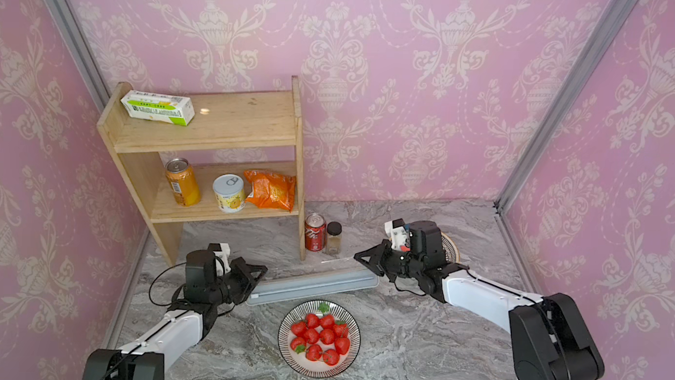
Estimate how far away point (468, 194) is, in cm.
125.1
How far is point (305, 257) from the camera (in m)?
1.09
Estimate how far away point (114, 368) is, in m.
0.48
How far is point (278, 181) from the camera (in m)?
0.93
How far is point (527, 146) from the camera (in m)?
1.08
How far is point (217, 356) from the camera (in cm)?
90.3
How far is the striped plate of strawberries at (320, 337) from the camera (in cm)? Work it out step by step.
Actual size ~ 20.6 cm
Edge pixels: (278, 337), (361, 337)
Size in the image = 361 - 278 = 83 px
Focal length ~ 360 px
Depth = focal length * actual size / size in the image = 360 * 20.6 / 83 = 89.3 cm
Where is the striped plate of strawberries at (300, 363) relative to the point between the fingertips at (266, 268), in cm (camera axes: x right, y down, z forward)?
8.5, 22.6, -2.1
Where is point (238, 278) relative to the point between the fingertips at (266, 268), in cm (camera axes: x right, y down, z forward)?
-4.9, 1.3, -9.2
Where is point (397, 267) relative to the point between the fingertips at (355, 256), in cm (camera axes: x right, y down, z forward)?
7.9, 2.0, -10.3
